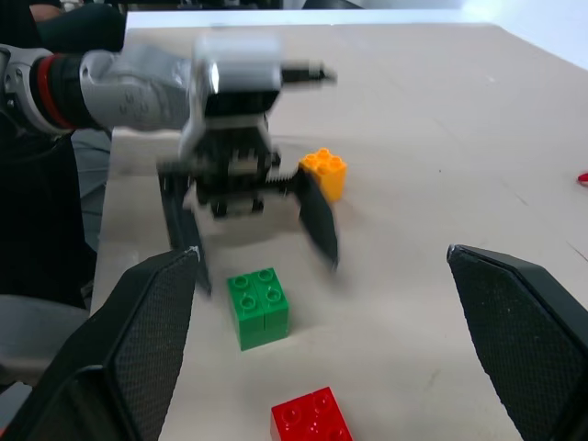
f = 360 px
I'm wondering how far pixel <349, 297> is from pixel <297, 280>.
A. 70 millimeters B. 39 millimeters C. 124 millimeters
B
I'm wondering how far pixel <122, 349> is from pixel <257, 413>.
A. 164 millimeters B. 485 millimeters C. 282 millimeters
A
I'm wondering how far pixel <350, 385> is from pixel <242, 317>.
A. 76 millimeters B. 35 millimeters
A
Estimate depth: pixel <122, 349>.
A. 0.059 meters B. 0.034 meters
A
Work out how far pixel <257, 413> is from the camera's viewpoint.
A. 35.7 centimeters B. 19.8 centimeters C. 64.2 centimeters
B
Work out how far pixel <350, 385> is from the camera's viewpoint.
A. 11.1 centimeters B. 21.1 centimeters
B
